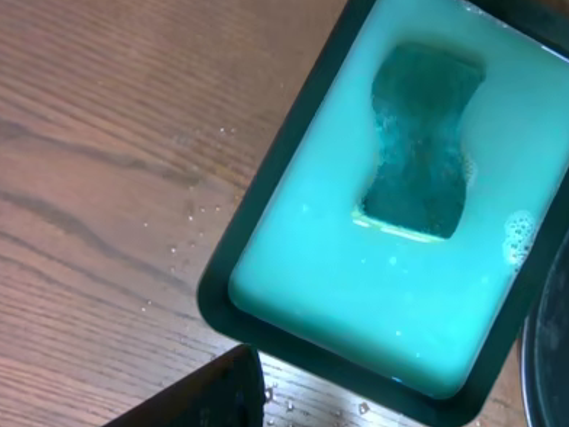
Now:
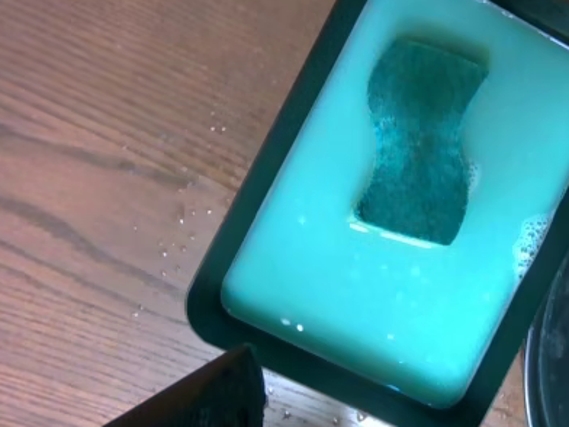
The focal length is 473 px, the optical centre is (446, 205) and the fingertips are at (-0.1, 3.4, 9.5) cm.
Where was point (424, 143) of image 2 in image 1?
[424, 142]
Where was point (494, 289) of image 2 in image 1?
[491, 282]
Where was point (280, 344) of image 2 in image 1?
[286, 337]
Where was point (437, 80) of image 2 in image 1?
[437, 83]
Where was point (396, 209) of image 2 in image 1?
[399, 205]
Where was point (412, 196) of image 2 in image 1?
[414, 192]
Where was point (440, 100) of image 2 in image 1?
[439, 102]
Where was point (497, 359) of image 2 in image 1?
[494, 350]
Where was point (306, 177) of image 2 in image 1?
[313, 174]
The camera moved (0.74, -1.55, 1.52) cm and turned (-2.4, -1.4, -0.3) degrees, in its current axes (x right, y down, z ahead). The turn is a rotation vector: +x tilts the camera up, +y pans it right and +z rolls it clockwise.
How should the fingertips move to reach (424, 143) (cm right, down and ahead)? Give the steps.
In image 1: (424, 142)
Lens distortion: small
Corrected for the turn = (424, 142) rotated by (2.4, 1.4, 0.3) degrees = (436, 122)
Parallax in y = 122 - 143 = -21 px
Pixels from centre = 122 - 205 = -83 px
Depth = (focal length * move down - pixels from centre * move ahead) / parallax = (473 * (-1.55) - (-83) * 1.52) / (-21) = (-733.15 - (-126.16)) / (-21) = -606.99 / (-21) = 28.9 cm
Right of the camera = (x - centre x) * depth / focal length = (424 - 446) * 28.9 / 473 = -1.3 cm
Down from the camera = (y - centre y) * depth / focal length = (143 - 205) * 28.9 / 473 = -3.8 cm
Offset = (right, down, depth) - fingertips = (-1.3, -3.8, 28.9) - (-0.1, 3.4, 9.5) = (-1.2, -7.2, 19.4) cm
If I closed now, would that point be between the fingertips? no
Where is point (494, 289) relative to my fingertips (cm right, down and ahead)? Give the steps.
In image 1: (491, 282)
Lens distortion: small
Corrected for the turn = (491, 282) rotated by (2.4, 1.4, 0.3) degrees = (502, 262)
Parallax in y = 262 - 289 = -27 px
Pixels from centre = 262 - 205 = 57 px
Depth = (focal length * move down - pixels from centre * move ahead) / parallax = (473 * (-1.55) - 57 * 1.52) / (-27) = (-733.15 - 86.64) / (-27) = -819.79 / (-27) = 30.4 cm
Right of the camera = (x - centre x) * depth / focal length = (494 - 446) * 30.4 / 473 = 3.1 cm
Down from the camera = (y - centre y) * depth / focal length = (289 - 205) * 30.4 / 473 = 5.4 cm
Offset = (right, down, depth) - fingertips = (3.1, 5.4, 30.4) - (-0.1, 3.4, 9.5) = (3.2, 2.0, 20.9) cm
If I closed now, would that point be between the fingertips? no
